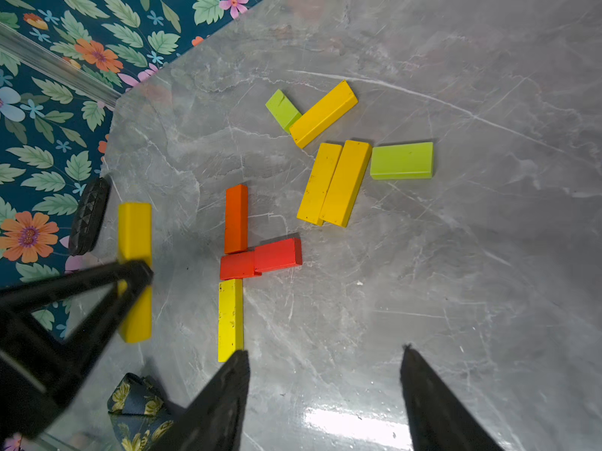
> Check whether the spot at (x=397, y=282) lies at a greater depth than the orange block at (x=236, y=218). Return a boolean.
False
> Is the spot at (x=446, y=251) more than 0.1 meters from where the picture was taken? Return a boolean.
True
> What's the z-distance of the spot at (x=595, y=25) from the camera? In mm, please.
Roughly 194 millimeters from the viewpoint.
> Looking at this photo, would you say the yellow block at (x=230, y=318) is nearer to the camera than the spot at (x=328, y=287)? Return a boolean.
False
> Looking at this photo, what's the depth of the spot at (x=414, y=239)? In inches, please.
The depth is 9.3 inches.
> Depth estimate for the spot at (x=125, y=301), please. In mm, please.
About 169 millimeters.
